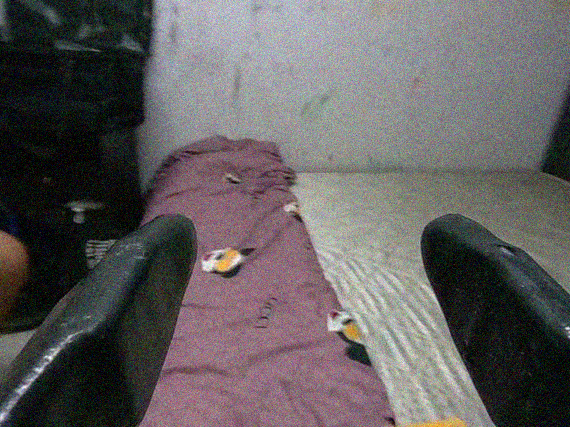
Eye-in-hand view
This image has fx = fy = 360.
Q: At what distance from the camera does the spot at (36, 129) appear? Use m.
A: Roughly 0.931 metres
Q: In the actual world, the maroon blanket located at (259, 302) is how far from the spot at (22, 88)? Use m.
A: Roughly 0.800 metres
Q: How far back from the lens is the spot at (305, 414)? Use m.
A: Roughly 0.472 metres
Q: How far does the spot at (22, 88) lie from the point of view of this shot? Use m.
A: Roughly 0.902 metres
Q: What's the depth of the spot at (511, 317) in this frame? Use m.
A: Roughly 0.065 metres
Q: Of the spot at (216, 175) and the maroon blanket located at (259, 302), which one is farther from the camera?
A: The spot at (216, 175)
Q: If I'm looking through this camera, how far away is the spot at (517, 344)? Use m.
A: Roughly 0.064 metres
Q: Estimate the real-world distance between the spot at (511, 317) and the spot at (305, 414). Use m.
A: Roughly 0.474 metres
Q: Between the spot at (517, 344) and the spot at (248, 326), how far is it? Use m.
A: Roughly 0.617 metres
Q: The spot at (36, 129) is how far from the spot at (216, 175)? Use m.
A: Roughly 0.512 metres
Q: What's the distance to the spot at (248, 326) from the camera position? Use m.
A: Roughly 0.645 metres
